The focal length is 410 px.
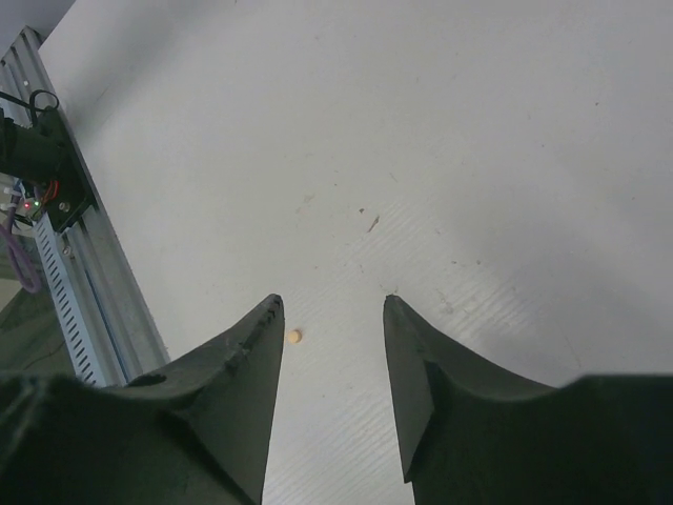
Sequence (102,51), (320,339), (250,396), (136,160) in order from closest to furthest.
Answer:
(250,396) < (320,339) < (136,160) < (102,51)

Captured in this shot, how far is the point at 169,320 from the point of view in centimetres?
40.1

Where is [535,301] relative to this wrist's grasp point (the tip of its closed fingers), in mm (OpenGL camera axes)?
(131, -12, -117)

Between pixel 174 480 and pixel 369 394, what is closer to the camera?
pixel 174 480

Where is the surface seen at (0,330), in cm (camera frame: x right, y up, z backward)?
(-85.2, -19.0, -102.2)

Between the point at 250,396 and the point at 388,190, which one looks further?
the point at 388,190

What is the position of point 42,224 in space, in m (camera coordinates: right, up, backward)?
(-0.394, 0.041, -0.540)

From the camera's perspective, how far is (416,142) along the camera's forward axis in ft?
1.068

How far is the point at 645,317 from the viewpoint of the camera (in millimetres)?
239

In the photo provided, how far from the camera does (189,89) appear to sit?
0.459 m

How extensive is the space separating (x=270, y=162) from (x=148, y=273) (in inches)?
6.96

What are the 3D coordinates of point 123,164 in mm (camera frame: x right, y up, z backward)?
(-255, 108, -484)

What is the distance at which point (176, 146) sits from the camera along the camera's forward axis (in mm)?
449

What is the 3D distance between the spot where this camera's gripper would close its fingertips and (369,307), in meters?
0.169

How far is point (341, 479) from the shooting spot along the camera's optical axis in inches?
11.72

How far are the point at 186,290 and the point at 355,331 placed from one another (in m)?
0.184

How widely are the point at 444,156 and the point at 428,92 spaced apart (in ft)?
0.194

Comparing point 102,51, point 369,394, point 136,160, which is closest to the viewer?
point 369,394

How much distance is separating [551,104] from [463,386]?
284 mm

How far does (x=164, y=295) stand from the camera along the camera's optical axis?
411mm

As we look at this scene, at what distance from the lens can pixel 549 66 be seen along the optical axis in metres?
0.292

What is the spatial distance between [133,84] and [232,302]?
332 mm

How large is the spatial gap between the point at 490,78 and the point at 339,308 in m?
0.212

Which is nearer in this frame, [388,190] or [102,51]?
[388,190]

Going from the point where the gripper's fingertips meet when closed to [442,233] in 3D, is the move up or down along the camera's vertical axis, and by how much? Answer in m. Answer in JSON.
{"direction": "up", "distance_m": 0.034}

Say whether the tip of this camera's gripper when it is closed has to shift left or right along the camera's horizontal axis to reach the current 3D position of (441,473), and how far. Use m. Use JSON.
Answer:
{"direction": "right", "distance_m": 0.020}

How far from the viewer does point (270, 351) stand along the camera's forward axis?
0.394ft
